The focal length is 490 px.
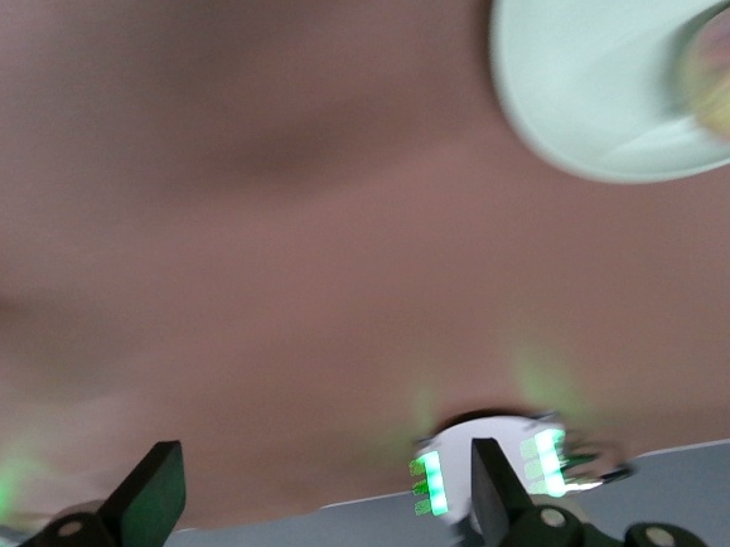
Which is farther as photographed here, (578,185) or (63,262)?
(63,262)

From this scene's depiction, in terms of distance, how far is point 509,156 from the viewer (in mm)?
327

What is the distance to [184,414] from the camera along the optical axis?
0.60m

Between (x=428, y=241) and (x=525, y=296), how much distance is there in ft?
0.38

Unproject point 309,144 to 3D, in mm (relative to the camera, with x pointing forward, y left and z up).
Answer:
(319, 37, 85)

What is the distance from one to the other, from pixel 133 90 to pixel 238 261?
154 mm

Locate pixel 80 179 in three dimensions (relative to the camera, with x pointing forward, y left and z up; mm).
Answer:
(338, 201, 66)

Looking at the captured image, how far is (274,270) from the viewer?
0.41 metres

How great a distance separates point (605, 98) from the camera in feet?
0.96

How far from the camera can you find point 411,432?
0.64m

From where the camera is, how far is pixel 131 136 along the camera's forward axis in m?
0.31

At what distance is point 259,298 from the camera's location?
435mm

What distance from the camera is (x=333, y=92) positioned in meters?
0.29

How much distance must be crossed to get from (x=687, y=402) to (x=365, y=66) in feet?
1.86

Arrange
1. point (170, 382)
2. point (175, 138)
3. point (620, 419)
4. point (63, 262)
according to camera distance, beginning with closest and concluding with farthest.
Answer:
1. point (175, 138)
2. point (63, 262)
3. point (170, 382)
4. point (620, 419)

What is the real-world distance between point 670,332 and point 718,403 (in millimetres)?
199

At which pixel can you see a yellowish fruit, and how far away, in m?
(725, 78), 0.236 m

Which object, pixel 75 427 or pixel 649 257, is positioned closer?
pixel 649 257
